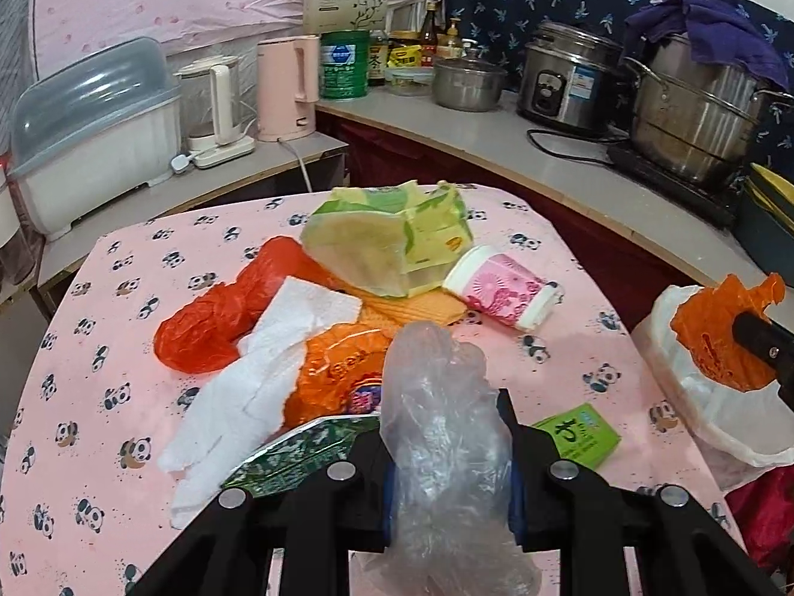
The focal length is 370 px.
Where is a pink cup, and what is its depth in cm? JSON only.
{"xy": [499, 292], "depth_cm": 31.6}
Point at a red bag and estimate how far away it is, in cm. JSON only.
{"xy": [210, 317], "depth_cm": 24.3}
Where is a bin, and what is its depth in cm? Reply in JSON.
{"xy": [733, 430], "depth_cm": 24.0}
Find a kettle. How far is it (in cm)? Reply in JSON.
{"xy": [286, 90], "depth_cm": 63.8}
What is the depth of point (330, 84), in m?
0.766
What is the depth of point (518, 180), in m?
0.540
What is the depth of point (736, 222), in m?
0.521
